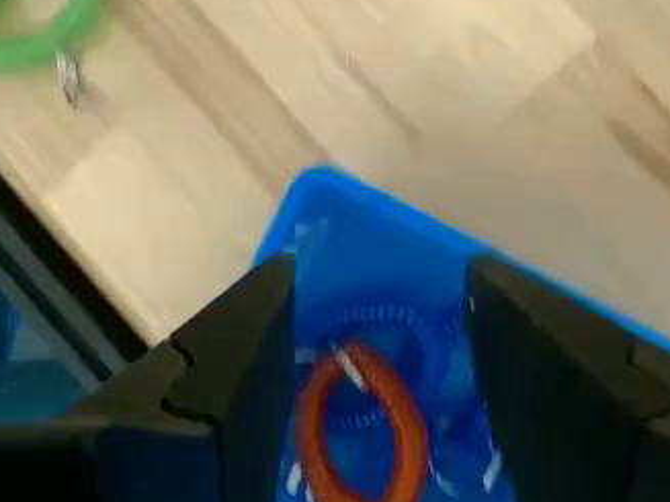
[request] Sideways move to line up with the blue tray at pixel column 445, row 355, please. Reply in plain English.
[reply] For the fingers to line up with the blue tray at pixel column 445, row 355, the hand should shift 3.0 centimeters right.
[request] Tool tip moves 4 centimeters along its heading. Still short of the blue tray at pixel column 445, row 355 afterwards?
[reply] Yes.
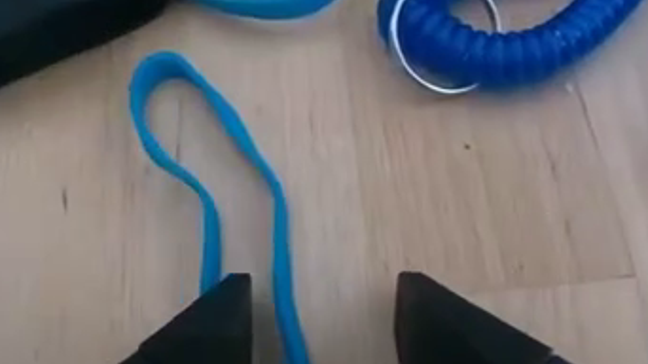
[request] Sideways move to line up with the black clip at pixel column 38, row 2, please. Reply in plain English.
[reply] For the fingers to line up with the black clip at pixel column 38, row 2, the hand should shift 5.7 centimeters left.
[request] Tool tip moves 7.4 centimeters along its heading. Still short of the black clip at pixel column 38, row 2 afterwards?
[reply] No.
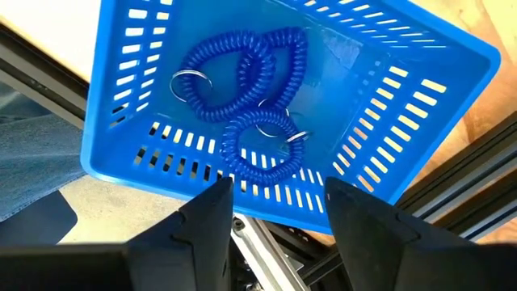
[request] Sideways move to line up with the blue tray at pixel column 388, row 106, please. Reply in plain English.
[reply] For the fingers to line up with the blue tray at pixel column 388, row 106, the hand should shift 6.6 centimeters right.
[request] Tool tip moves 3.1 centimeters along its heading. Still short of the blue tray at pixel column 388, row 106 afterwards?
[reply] Yes.
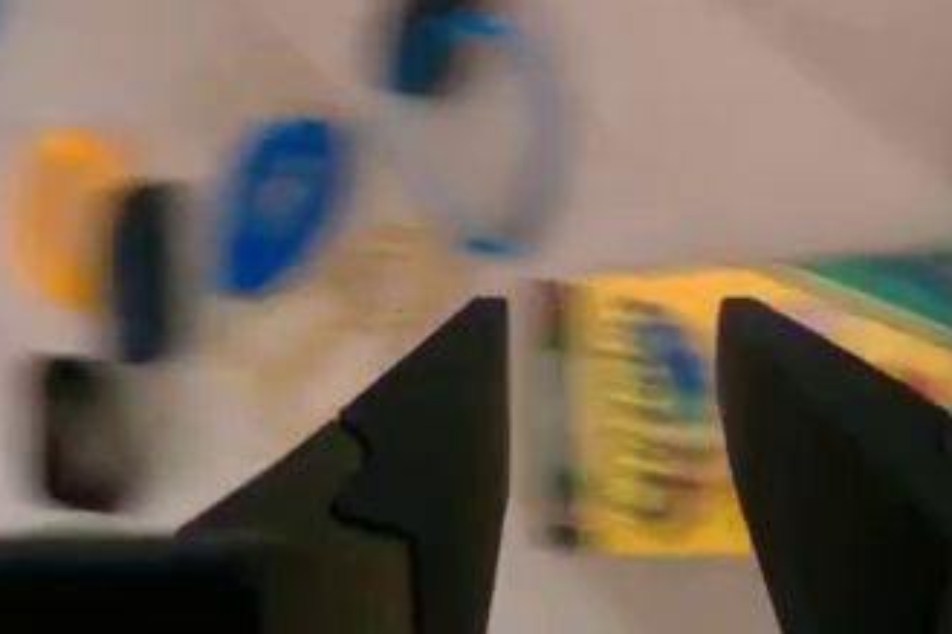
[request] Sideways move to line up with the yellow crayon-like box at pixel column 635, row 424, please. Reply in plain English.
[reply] For the fingers to line up with the yellow crayon-like box at pixel column 635, row 424, the hand should shift 1.5 centimeters right.
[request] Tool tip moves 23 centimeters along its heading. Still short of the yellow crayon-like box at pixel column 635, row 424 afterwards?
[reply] No.
